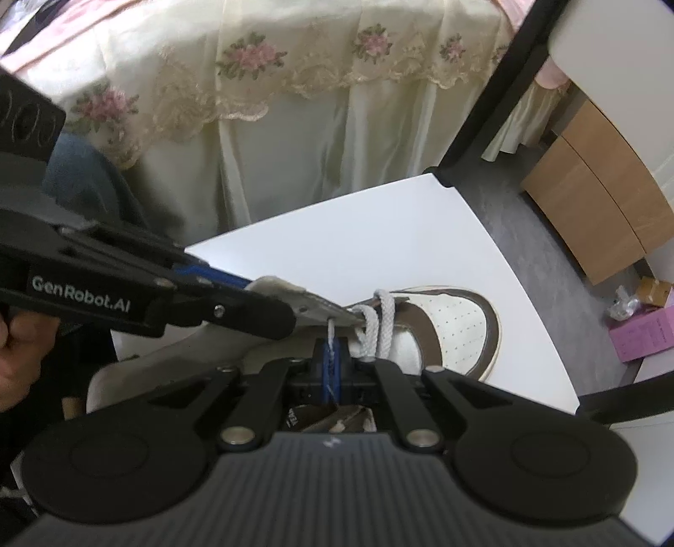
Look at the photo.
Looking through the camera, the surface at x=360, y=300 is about 26 centimetres away.
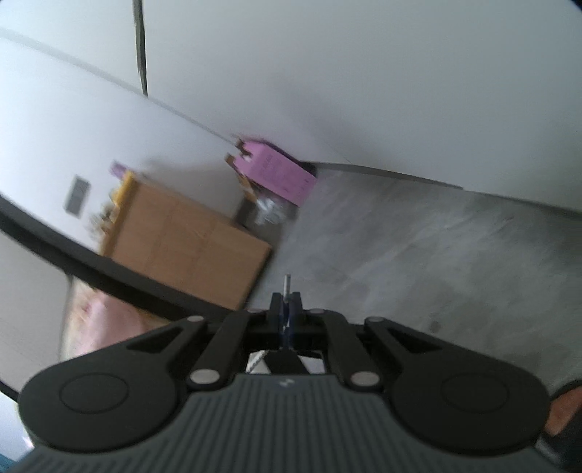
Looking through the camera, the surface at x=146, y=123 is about 106 centimetres away.
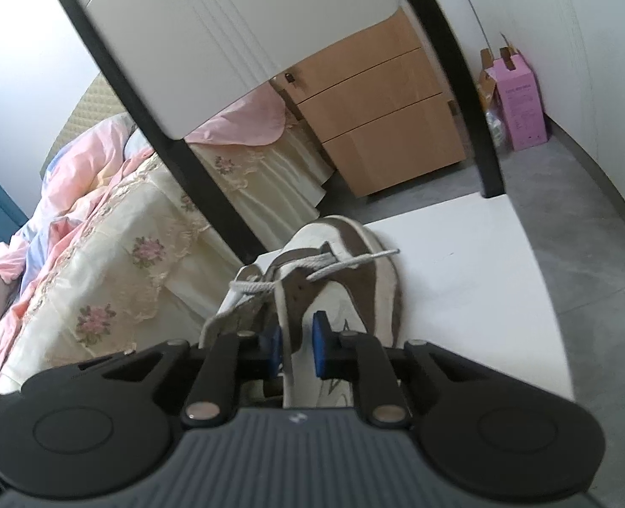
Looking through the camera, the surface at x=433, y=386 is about 7 centimetres away.
